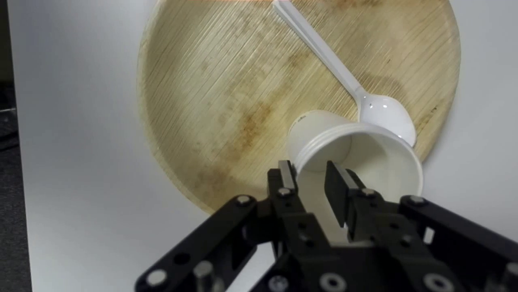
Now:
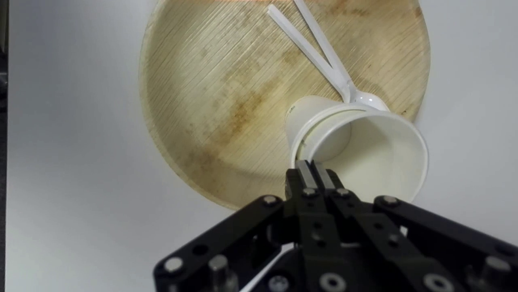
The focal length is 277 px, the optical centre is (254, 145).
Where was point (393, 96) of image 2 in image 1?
[420, 92]
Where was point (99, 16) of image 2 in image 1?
[97, 39]
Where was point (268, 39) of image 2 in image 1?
[272, 43]
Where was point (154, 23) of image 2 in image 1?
[147, 41]
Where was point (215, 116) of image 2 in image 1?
[222, 131]
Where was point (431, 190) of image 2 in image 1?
[474, 193]
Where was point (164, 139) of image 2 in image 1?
[170, 161]
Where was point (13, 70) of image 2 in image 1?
[21, 103]
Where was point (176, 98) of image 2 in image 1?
[179, 117]
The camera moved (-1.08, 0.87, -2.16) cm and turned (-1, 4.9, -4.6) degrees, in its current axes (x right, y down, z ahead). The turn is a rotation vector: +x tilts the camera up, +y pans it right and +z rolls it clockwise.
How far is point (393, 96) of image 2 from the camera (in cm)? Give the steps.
Match in image 1: (420, 92)
Lens distortion: small
With the camera's turn undone = (420, 92) rotated by (1, -4.9, 4.6) degrees = (393, 102)
Parallax in y = 102 - 96 = 6 px, too small to triangulate
Estimated depth ≈ 26.5 cm
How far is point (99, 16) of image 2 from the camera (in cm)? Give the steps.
Match in image 1: (97, 39)
Lens distortion: small
With the camera's turn undone = (97, 39) rotated by (1, -4.9, 4.6) degrees = (73, 14)
Parallax in x = 73 - 99 = -26 px
Pixels from centre = 73 - 254 = -181 px
Depth = (focal length · move right - pixels from centre · move ahead) / parallax = (277 · (-1.08) - (-181) · (-2.16)) / (-26) = (-299.16 - 390.96) / (-26) = -690.12 / (-26) = 26.5 cm
